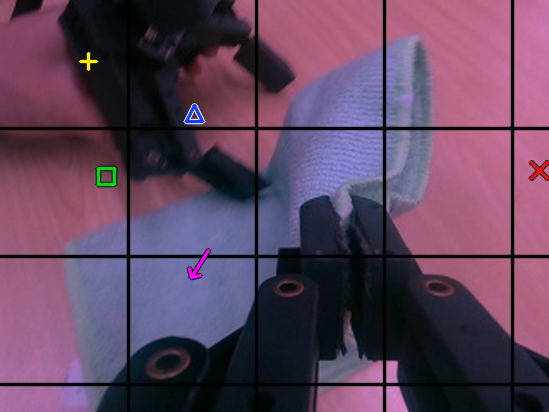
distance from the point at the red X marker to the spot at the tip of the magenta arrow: 8.9 inches
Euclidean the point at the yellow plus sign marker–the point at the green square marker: 3.2 inches
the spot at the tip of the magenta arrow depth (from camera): 8.1 inches
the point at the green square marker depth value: 9.8 inches
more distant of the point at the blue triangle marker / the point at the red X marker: the point at the blue triangle marker
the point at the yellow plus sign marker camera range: 7.3 inches
